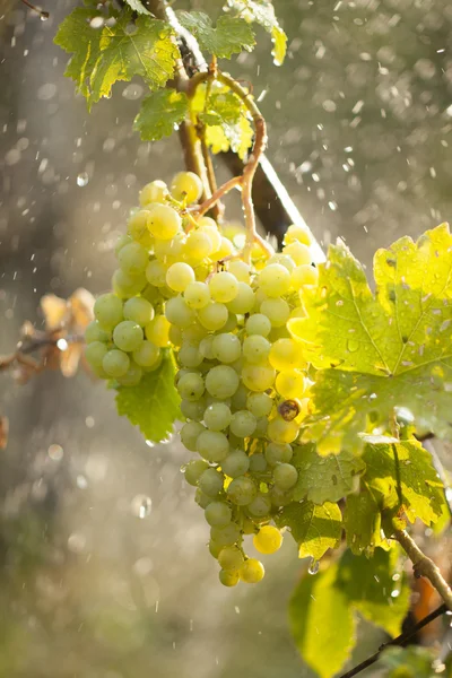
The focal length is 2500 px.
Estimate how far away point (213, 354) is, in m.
1.228
